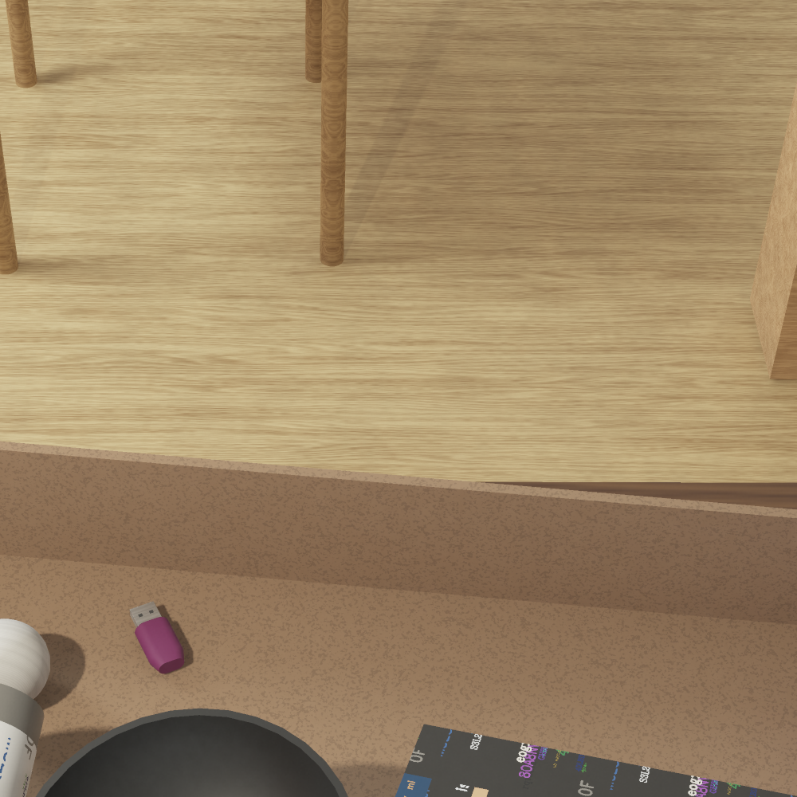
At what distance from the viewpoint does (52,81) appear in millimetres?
2464

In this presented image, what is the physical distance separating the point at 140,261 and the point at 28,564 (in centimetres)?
134.1

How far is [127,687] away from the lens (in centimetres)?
84.1

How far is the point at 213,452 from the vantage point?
1.981 m

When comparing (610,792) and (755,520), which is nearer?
(610,792)

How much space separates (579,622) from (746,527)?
9.3cm

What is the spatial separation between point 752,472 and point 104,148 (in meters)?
0.922

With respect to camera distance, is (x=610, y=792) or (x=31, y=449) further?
(x=31, y=449)

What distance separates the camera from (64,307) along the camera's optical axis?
2.140 meters

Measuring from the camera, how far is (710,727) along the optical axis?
0.836 meters

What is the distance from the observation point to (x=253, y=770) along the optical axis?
2.353ft

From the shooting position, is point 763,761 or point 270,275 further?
point 270,275

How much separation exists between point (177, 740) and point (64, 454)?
17.7 cm

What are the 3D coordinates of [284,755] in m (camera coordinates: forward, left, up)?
(0.709, 0.043, -0.135)

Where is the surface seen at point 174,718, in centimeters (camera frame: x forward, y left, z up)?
(71.3, 8.5, -12.2)

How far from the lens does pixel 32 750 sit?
732 mm

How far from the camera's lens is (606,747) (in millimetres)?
826

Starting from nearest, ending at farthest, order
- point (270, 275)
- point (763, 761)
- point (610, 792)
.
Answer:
1. point (610, 792)
2. point (763, 761)
3. point (270, 275)

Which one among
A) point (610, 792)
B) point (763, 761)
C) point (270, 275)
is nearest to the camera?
point (610, 792)

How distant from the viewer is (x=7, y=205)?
6.949ft

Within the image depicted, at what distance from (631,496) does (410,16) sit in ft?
6.117

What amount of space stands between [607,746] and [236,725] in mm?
194

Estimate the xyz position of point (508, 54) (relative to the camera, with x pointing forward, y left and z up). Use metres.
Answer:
(2.548, -0.150, 0.467)
